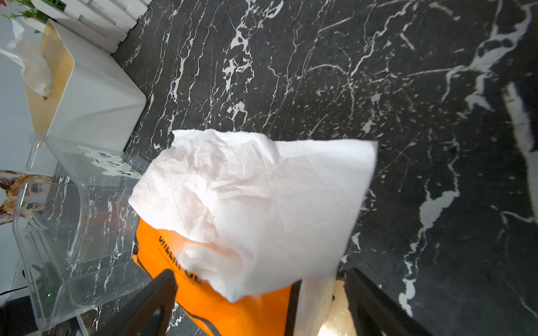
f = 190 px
* **lateral and vertical gripper move to the tissue paper at [38, 83]:** 30.2 centimetres to the left / 7.3 centimetres up
